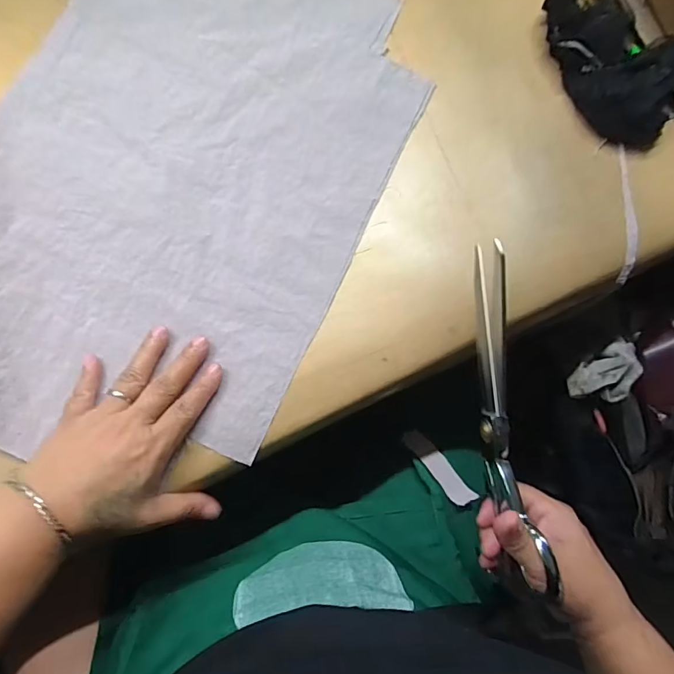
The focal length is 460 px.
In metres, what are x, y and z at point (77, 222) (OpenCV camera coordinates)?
(-0.189, -0.080, 0.335)

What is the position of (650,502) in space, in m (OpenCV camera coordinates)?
(0.357, 0.192, 0.517)

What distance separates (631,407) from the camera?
1.753 feet

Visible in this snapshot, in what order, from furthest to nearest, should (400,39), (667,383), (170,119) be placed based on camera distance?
(667,383) > (400,39) > (170,119)

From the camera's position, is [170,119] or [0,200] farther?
[170,119]

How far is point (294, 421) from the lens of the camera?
0.322 meters

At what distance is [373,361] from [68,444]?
21.2cm

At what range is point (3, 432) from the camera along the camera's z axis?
0.290 m

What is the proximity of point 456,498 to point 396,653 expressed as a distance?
223 mm

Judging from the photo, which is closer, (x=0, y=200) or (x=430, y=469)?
(x=0, y=200)

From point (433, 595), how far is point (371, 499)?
0.107m

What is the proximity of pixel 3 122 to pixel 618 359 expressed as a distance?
55.2 cm

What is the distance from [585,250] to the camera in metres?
0.386

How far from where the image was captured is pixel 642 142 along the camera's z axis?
0.420 meters

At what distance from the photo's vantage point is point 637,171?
413 millimetres

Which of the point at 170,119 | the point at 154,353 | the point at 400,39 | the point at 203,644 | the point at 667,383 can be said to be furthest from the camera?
the point at 667,383

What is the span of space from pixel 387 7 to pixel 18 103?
30.5cm

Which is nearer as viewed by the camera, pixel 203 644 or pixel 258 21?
pixel 203 644

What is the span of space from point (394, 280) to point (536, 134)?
0.178 m

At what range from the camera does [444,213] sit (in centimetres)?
38.1

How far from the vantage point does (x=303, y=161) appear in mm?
376

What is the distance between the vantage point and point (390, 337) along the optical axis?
34.4 centimetres

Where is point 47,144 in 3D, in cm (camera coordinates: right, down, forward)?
(-21.5, -13.9, 34.9)
